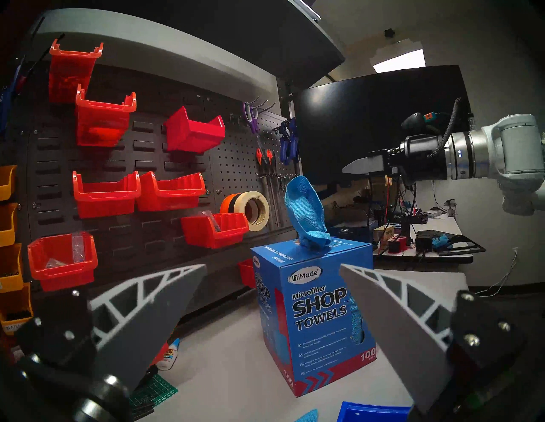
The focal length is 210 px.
Query: What distance separates pixel x=184, y=231 from the camera? (Unit: centimeters) Spell it out.
Result: fifty-four centimetres
Query: Okay, pixel x=232, y=61 versus the towel at x=305, y=206: which one's closer to the camera?
Result: the towel at x=305, y=206
Query: Please compare pixel x=417, y=196 and pixel x=199, y=157 and say which is nearer to the camera.
Result: pixel x=199, y=157
